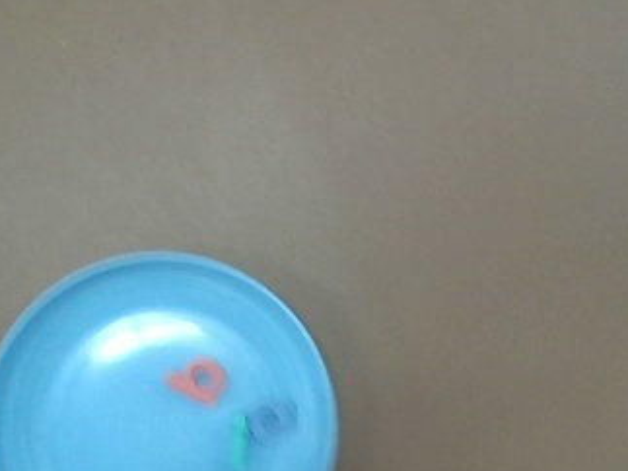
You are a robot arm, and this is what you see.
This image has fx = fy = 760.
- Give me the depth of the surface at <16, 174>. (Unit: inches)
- About 17.4 inches
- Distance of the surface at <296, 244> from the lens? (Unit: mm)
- About 462 millimeters
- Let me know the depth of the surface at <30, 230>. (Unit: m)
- About 0.441 meters
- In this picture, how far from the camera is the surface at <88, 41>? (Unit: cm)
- About 45.8 centimeters
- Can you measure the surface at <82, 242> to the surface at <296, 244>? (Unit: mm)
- About 127 millimeters
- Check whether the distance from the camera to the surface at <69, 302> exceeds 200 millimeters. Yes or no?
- Yes
